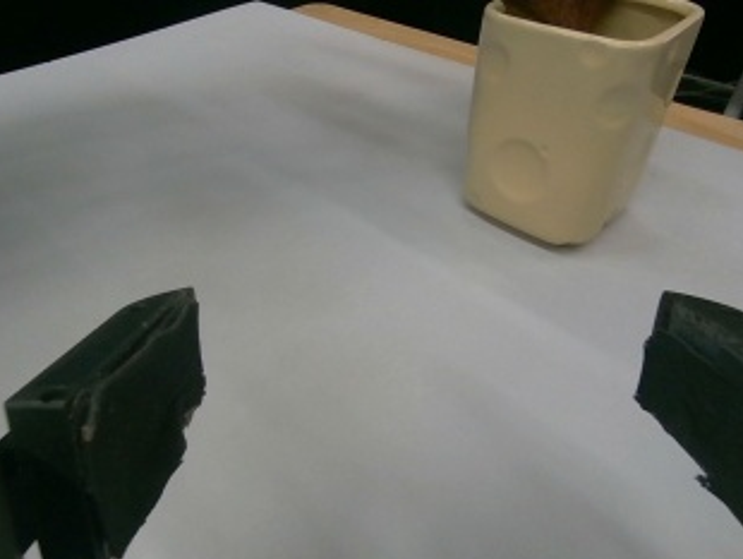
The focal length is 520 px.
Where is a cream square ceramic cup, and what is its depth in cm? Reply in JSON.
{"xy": [576, 89], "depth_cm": 22.1}
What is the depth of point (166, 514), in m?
0.183
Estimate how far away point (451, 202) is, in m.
0.315
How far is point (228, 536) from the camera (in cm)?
17.8
